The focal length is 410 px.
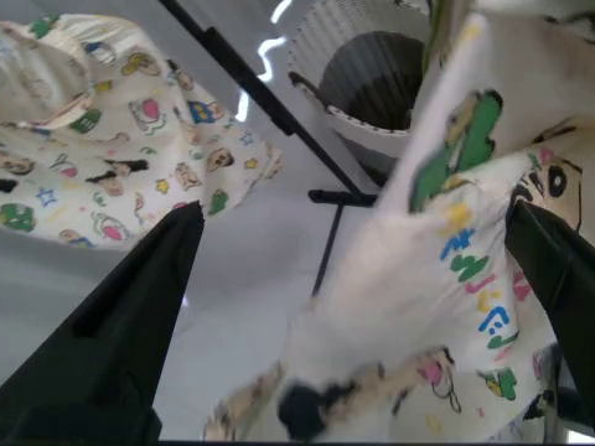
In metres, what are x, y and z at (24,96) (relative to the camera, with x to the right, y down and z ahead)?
(-0.308, -0.144, 0.472)

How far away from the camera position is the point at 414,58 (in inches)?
42.17

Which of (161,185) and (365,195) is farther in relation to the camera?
(365,195)

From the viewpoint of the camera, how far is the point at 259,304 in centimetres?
135.9

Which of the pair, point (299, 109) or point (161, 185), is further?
point (299, 109)

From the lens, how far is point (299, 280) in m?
1.319

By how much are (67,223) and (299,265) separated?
0.806 metres

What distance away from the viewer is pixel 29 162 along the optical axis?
543mm

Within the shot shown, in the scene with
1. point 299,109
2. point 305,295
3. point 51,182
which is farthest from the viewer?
point 299,109

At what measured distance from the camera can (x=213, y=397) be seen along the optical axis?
1.310 metres

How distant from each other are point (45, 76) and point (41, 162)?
13.1 cm

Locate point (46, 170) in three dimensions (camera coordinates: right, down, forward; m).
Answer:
(-0.338, -0.071, 0.563)

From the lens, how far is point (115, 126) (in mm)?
535

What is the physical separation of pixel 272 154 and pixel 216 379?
92.2 centimetres

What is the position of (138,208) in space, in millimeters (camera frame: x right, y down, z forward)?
(-246, -22, 642)

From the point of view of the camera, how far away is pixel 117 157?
584 millimetres

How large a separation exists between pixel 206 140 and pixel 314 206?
2.731 feet

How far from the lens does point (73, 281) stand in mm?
1259

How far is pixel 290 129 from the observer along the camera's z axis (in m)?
0.932

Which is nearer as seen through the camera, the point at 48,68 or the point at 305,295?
the point at 48,68

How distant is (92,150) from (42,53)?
13.5 cm

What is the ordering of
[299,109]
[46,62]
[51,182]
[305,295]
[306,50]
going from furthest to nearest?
[299,109], [305,295], [306,50], [51,182], [46,62]

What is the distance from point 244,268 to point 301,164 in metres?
0.429
